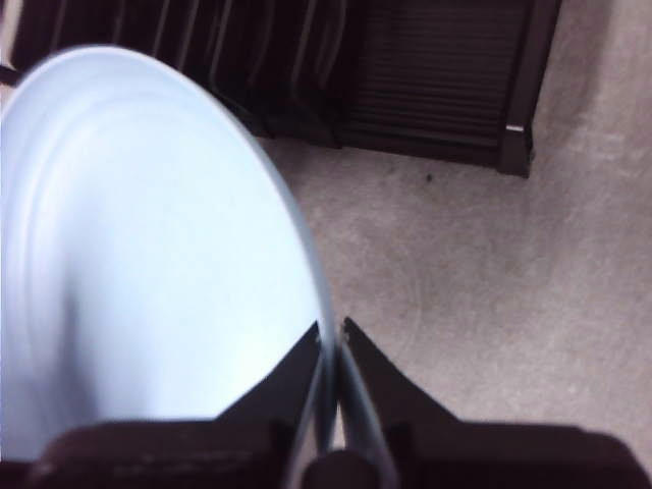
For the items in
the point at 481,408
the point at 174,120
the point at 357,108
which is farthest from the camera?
the point at 357,108

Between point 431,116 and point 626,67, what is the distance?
0.105m

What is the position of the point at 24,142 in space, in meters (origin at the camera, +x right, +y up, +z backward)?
(-0.127, 0.042, -0.189)

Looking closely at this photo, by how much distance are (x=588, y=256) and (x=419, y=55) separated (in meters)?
0.155

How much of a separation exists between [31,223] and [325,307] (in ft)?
0.511

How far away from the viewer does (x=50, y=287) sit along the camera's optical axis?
208mm

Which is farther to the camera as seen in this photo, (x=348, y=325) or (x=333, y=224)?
(x=333, y=224)

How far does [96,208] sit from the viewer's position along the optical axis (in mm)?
189

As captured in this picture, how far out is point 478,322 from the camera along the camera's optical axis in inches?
10.68

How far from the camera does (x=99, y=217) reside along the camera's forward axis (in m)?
0.190

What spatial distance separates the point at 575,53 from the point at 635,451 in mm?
217

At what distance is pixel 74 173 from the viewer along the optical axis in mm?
189

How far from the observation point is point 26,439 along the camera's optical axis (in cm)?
20.1

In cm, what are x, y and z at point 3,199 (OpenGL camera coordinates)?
(-14.4, 1.9, -20.1)

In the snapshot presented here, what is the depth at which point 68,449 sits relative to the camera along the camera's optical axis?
0.054 meters

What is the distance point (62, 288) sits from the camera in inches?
8.11

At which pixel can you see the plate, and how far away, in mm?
(154,255), 178 mm

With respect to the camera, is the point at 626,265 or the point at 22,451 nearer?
the point at 22,451

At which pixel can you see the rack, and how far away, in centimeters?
[439, 72], 28.3 centimeters
